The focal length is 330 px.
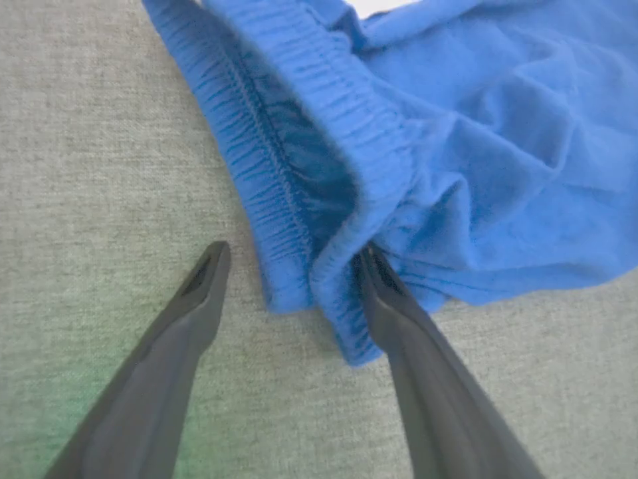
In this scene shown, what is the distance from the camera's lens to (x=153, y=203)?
9.3cm

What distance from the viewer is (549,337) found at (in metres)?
0.130

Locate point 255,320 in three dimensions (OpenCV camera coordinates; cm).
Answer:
(-1.9, 2.4, 9.7)

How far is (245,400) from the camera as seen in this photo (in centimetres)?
9.3

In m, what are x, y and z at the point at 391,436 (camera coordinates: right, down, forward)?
(0.023, 0.061, 0.106)

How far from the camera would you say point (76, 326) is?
82mm

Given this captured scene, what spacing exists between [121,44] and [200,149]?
4.5 cm

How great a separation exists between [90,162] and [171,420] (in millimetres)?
76

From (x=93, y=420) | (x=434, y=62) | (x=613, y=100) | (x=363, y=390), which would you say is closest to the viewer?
(x=93, y=420)

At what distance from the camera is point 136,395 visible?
58 millimetres

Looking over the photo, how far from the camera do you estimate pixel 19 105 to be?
85mm

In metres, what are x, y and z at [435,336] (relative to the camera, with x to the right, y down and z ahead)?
(0.025, 0.021, 0.074)

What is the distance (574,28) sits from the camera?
6.35 inches

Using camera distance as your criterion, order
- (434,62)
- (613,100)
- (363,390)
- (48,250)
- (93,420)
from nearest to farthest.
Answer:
(93,420) < (48,250) < (363,390) < (434,62) < (613,100)

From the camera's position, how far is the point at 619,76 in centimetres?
15.3

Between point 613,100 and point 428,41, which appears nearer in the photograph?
point 428,41

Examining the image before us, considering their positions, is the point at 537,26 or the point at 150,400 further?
the point at 537,26

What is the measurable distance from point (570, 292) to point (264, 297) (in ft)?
0.397

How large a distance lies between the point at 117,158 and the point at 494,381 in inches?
5.70

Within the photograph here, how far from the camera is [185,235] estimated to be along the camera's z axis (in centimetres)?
9.4

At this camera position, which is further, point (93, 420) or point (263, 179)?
point (263, 179)

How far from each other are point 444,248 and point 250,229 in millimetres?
60

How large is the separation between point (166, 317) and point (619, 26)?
25.0 centimetres
